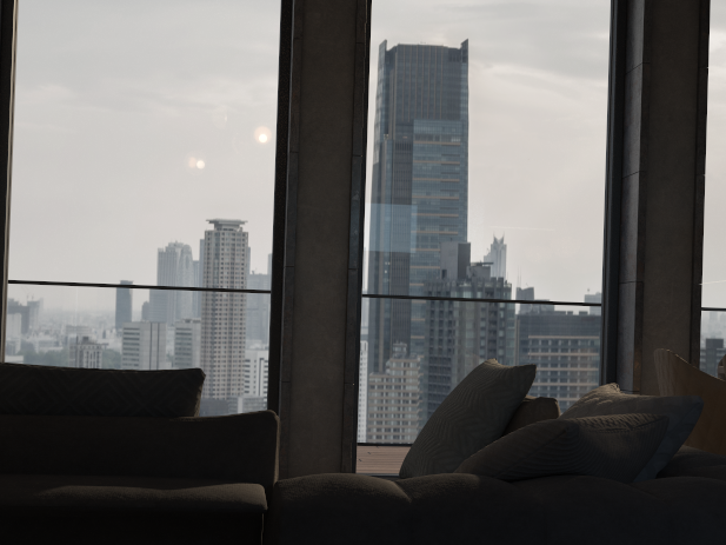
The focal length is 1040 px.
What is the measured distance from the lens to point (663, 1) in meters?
5.81

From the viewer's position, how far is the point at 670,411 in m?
2.22

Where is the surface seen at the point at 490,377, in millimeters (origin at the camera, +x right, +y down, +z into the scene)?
(375, 310, 3051)

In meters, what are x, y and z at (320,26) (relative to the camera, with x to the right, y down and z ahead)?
(-0.22, -1.30, 5.57)

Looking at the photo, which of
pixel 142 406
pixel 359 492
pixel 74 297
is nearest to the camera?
pixel 359 492

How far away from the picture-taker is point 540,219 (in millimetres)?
5930

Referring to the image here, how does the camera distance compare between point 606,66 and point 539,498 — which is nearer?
point 539,498

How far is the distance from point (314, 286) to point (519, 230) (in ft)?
4.13

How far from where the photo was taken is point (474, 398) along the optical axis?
9.87ft

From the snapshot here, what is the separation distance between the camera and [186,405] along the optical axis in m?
1.86

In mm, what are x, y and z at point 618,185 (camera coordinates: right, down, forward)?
(1458, -494, 5956)

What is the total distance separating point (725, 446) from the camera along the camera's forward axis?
3702 millimetres

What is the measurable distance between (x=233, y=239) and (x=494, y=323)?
153 cm

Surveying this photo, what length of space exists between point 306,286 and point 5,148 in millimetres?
1756

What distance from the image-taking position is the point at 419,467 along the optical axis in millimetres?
3024

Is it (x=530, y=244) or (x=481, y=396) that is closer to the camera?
(x=481, y=396)

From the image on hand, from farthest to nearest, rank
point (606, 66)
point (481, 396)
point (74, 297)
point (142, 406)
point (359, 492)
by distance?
point (606, 66) → point (74, 297) → point (481, 396) → point (142, 406) → point (359, 492)

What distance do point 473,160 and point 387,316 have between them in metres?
1.01

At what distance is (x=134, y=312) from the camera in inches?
222

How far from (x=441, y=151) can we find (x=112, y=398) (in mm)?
4248

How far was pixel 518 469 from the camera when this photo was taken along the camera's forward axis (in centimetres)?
183

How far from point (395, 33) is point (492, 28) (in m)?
0.56

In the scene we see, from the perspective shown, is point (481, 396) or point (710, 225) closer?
point (481, 396)
